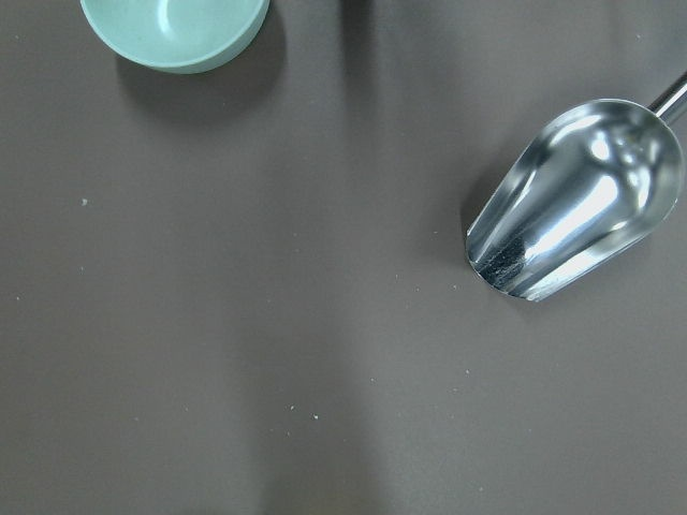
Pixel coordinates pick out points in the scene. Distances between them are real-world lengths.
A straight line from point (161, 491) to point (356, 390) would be 6.8 inches long.
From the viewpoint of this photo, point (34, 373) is 15.6 inches away.
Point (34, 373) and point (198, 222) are 7.1 inches apart.
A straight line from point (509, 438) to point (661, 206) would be 7.7 inches long.
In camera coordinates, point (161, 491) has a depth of 15.3 inches.
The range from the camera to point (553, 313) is 14.4 inches.
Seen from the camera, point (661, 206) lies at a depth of 13.1 inches.
